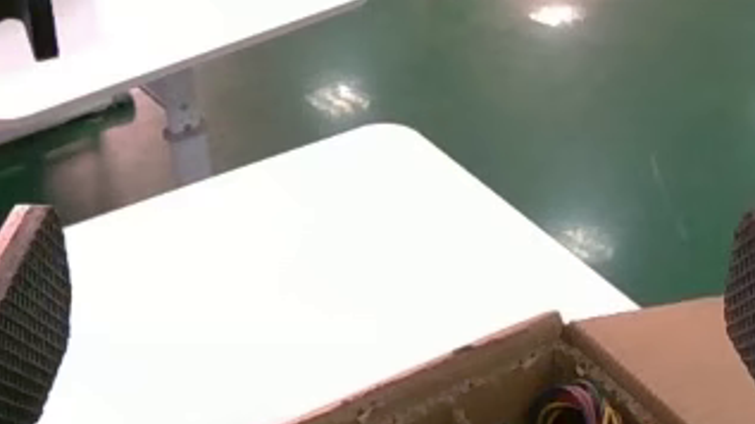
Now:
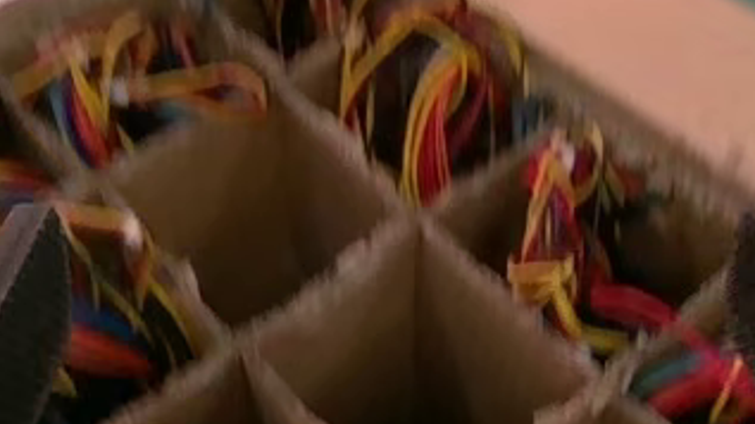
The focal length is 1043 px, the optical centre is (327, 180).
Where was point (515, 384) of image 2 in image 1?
out of view
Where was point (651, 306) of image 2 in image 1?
out of view
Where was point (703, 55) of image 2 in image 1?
out of view
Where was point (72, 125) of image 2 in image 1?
out of view
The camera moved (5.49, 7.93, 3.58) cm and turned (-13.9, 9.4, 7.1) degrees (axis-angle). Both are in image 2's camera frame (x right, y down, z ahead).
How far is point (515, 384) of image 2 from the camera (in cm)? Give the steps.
Same point in image 1: out of view, so can't triangulate
Estimated depth ≈ 37.1 cm
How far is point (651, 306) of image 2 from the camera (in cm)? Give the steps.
Same point in image 1: out of view, so can't triangulate
Estimated depth ≈ 36.8 cm
